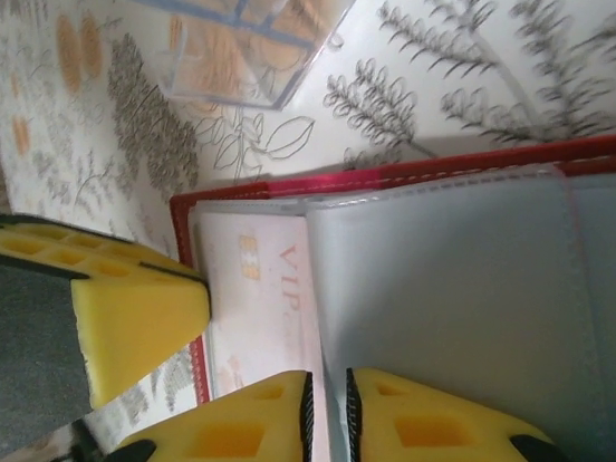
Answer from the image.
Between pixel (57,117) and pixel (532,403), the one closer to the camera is pixel (532,403).
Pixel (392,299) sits 8 centimeters from the camera.
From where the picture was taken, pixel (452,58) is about 7 centimeters away.
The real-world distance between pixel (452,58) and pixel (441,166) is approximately 2 centimeters.
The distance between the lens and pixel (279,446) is 6 centimeters.
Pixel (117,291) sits 12 centimeters from the camera.
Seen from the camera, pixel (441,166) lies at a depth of 8 centimeters.
